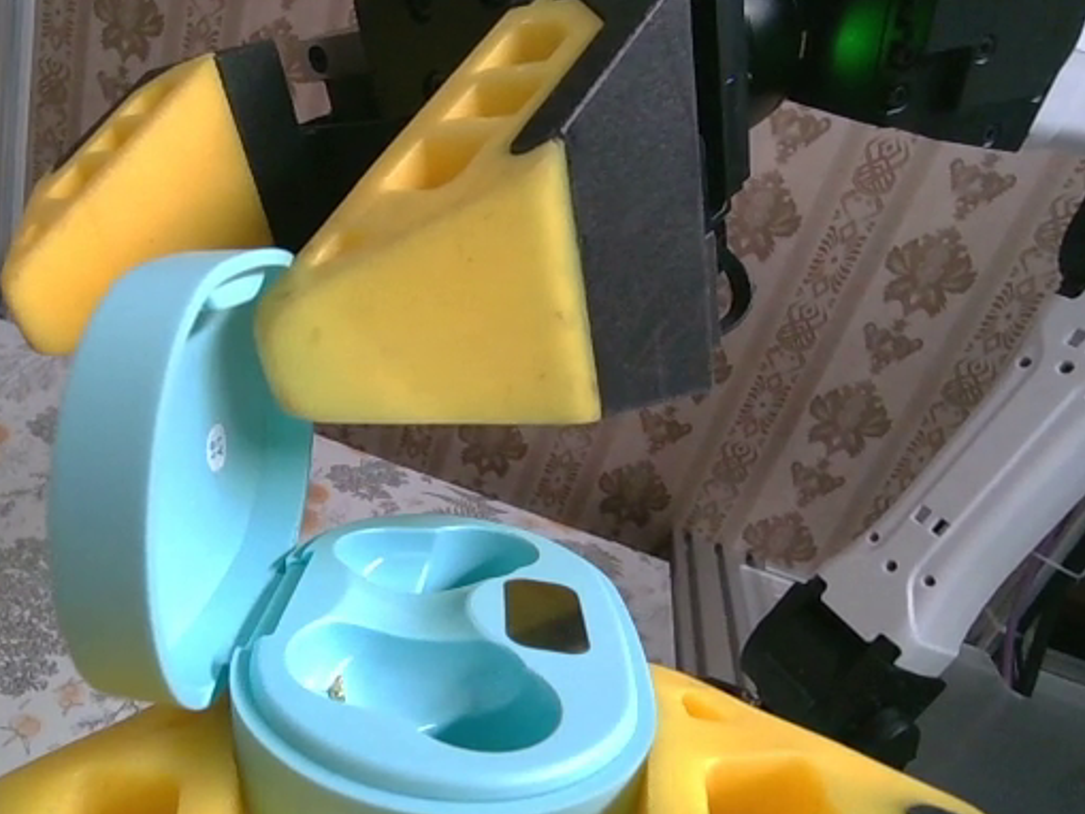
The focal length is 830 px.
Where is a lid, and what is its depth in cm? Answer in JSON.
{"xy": [182, 467], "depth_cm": 8.1}
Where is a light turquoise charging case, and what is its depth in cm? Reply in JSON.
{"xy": [438, 680], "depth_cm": 8.0}
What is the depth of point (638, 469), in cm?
77.1
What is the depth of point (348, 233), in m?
0.095
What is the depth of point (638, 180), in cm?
9.8
